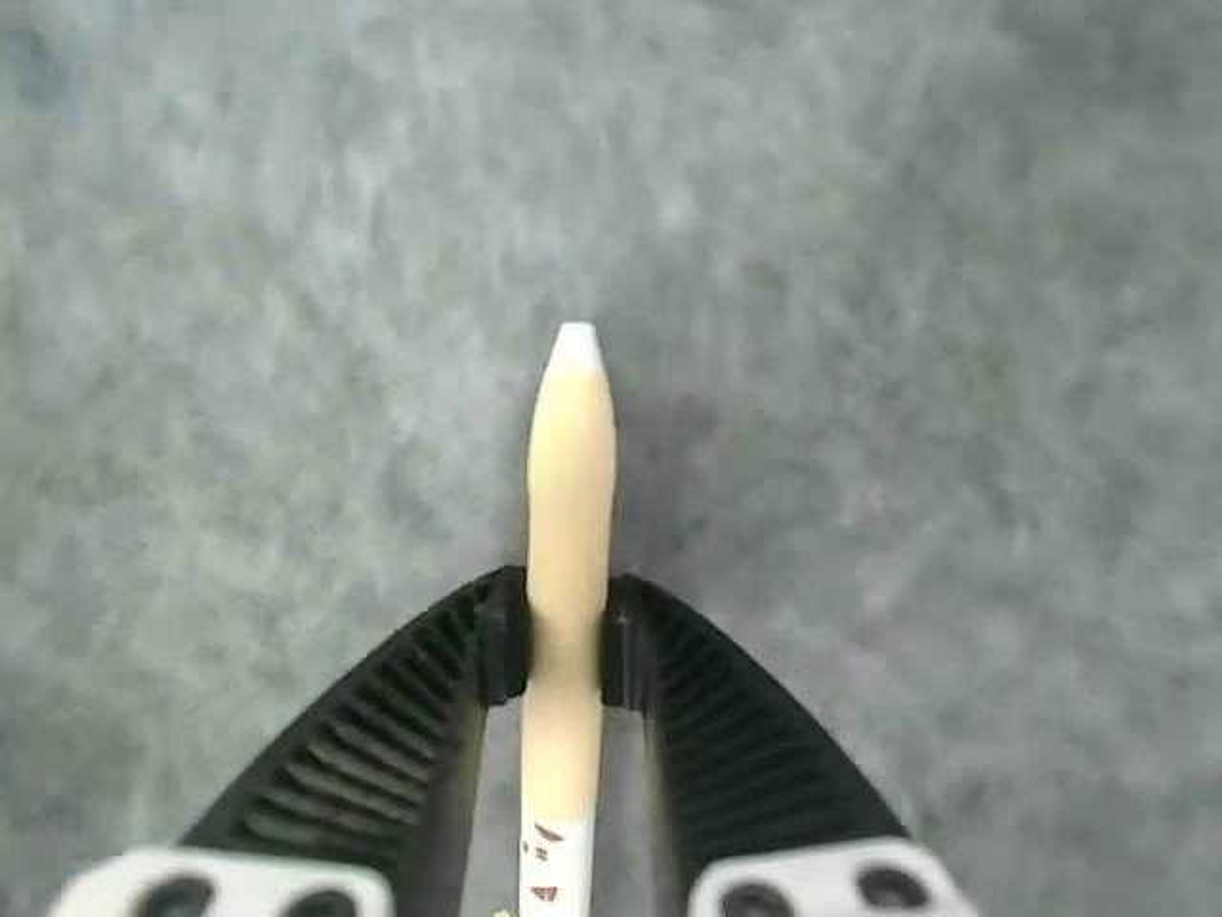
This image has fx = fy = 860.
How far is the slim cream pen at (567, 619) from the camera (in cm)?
11.5
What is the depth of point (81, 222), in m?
0.114
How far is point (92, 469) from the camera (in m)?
0.123
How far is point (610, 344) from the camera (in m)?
0.118
